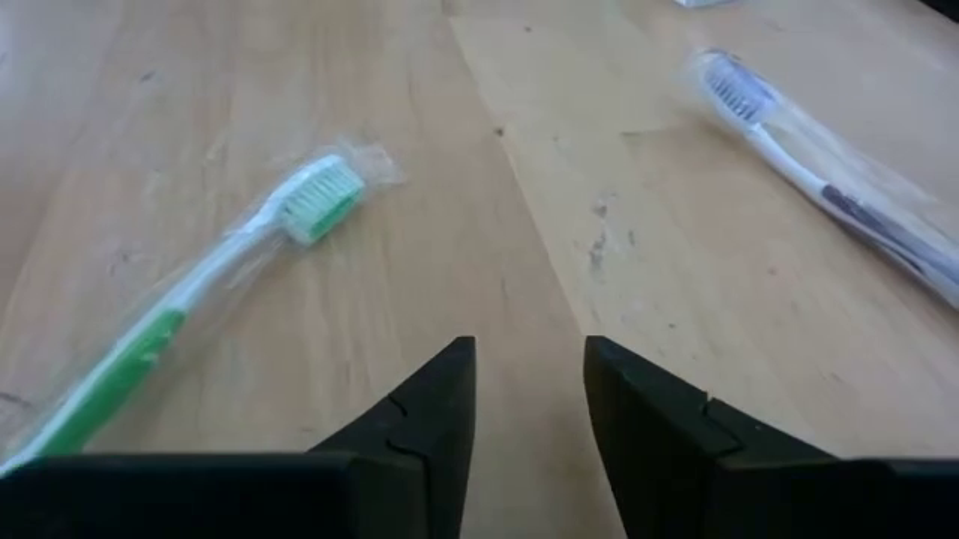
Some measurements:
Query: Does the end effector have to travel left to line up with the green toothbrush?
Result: yes
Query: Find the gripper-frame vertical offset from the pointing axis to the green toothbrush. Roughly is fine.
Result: up 3cm
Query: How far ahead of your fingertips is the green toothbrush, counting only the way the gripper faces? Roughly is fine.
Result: about 4cm
